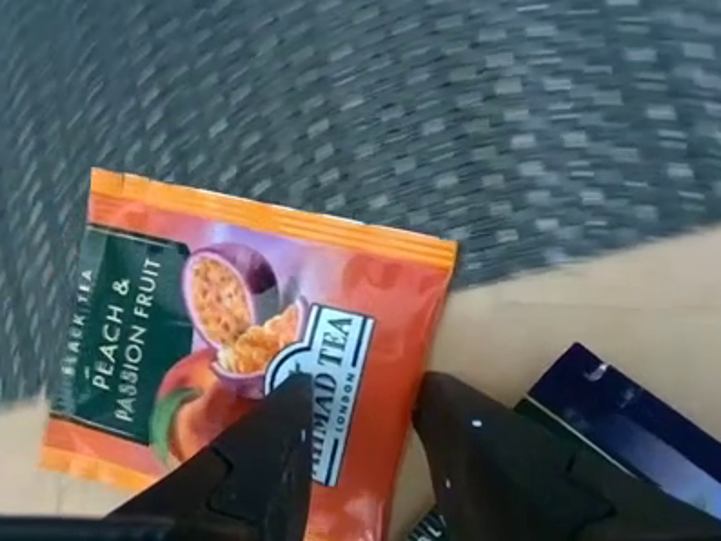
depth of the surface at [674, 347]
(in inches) 3.8 inches
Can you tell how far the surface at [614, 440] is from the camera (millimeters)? 96 millimeters
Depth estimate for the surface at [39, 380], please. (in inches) 4.8 inches
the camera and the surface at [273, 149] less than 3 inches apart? Nope
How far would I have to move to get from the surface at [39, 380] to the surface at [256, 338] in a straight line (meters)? 0.054 meters
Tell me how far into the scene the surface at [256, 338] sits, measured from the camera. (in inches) 4.4 inches
